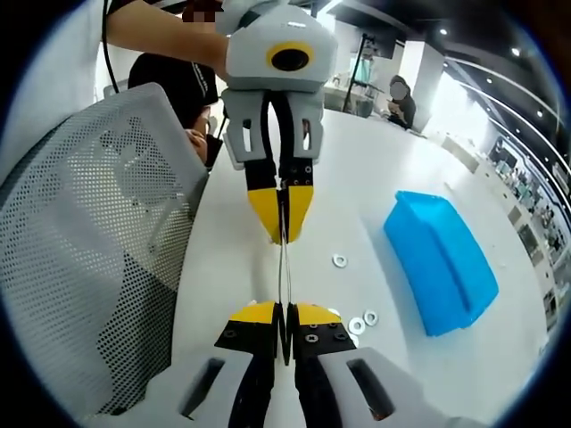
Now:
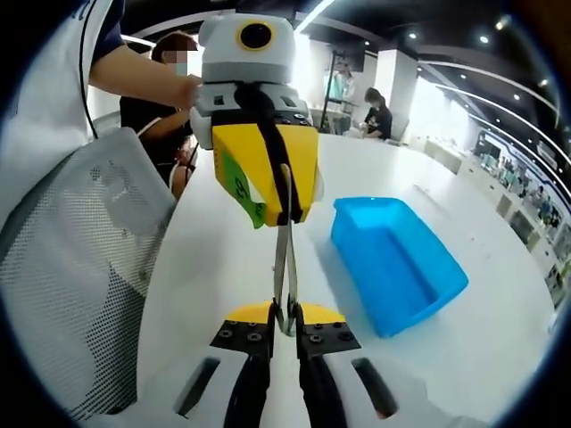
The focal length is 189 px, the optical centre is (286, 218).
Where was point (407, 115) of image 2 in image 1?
[429, 108]
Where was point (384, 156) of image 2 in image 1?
[414, 147]
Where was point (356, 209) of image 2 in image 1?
[412, 203]
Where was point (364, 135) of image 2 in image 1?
[386, 121]
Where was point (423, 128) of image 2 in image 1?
[443, 124]
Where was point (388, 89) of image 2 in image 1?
[413, 79]
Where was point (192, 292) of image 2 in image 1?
[236, 286]
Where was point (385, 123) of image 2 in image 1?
[409, 113]
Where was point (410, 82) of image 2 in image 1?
[435, 76]
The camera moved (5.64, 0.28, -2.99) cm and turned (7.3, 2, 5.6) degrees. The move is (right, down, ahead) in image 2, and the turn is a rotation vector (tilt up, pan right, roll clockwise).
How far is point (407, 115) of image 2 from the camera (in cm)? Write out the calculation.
Match in image 1: (429, 108)
Lens distortion: too large to triangulate
Estimated depth ≈ 311.4 cm
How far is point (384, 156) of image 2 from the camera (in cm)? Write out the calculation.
Match in image 1: (414, 147)
Lens distortion: too large to triangulate
Estimated depth ≈ 62.6 cm
